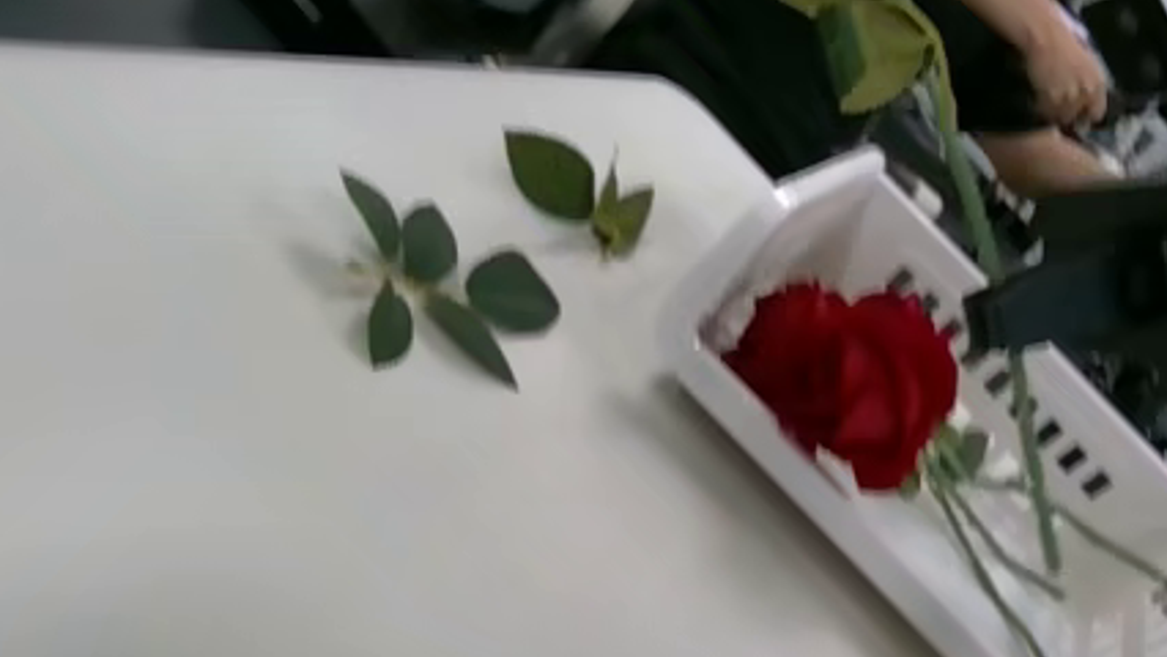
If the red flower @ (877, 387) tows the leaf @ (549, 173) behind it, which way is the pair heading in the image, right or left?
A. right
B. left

A.

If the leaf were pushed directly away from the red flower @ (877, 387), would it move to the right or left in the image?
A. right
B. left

B.

